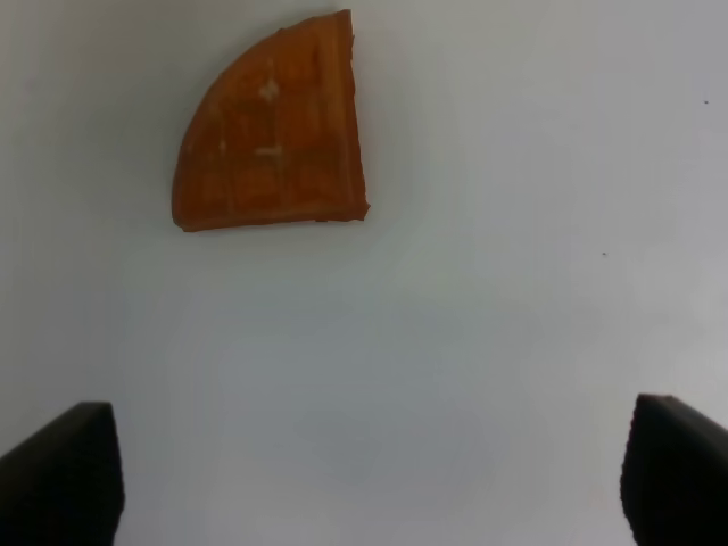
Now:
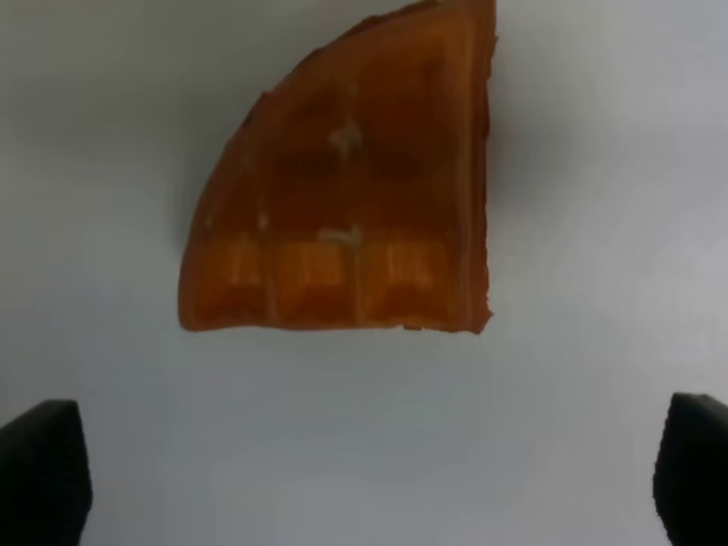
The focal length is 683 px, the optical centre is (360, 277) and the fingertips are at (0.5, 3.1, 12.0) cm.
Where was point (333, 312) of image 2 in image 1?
[268, 202]
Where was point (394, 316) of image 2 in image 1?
[305, 201]
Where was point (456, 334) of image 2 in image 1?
[348, 223]
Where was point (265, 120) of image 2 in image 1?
[223, 84]
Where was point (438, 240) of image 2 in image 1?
[327, 149]
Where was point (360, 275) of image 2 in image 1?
[282, 174]
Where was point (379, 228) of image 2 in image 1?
[291, 144]
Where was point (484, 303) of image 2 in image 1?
[363, 198]
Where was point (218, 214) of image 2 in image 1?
[196, 143]
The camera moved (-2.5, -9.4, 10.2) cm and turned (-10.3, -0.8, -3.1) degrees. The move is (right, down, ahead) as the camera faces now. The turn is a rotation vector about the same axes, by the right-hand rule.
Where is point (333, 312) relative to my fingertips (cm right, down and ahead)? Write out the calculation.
In image 1: (268, 202)
Lens distortion: small
With the camera's turn undone = (268, 202) rotated by (10.3, 0.8, 3.1) degrees = (282, 69)
Parallax in y = 69 − 312 = -243 px
Pixels from centre = 69 − 277 = -208 px
Depth = (focal length × move down − pixels from centre × move ahead) ÷ parallax = (683 × (-9.4) − (-208) × 10.2) ÷ (-243) = (-6420.2 − (-2121.6)) ÷ (-243) = -4298.6 ÷ (-243) = 17.7 cm
Right of the camera = (x − centre x) × depth ÷ focal length = (333 − 360) × 17.7 ÷ 683 = -0.7 cm
Down from the camera = (y − centre y) × depth ÷ focal length = (312 − 277) × 17.7 ÷ 683 = 0.9 cm
Offset = (right, down, depth) − fingertips = (-0.7, 0.9, 17.7) − (0.5, 3.1, 12.0) = (-1.2, -2.2, 5.7) cm
Would the fingertips close on that exact spot? no
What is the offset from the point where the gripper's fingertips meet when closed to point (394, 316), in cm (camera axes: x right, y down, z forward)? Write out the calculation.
In image 1: (305, 201)
Lens distortion: small
With the camera's turn undone = (305, 201) rotated by (10.3, 0.8, 3.1) degrees = (320, 70)
Parallax in y = 70 − 316 = -246 px
Pixels from centre = 70 − 277 = -207 px
Depth = (focal length × move down − pixels from centre × move ahead) ÷ parallax = (683 × (-9.4) − (-207) × 10.2) ÷ (-246) = (-6420.2 − (-2111.4)) ÷ (-246) = -4308.8 ÷ (-246) = 17.5 cm
Right of the camera = (x − centre x) × depth ÷ focal length = (394 − 360) × 17.5 ÷ 683 = 0.9 cm
Down from the camera = (y − centre y) × depth ÷ focal length = (316 − 277) × 17.5 ÷ 683 = 1.0 cm
Offset = (right, down, depth) − fingertips = (0.9, 1.0, 17.5) − (0.5, 3.1, 12.0) = (0.4, -2.1, 5.5) cm
Would the fingertips close on that exact spot? no
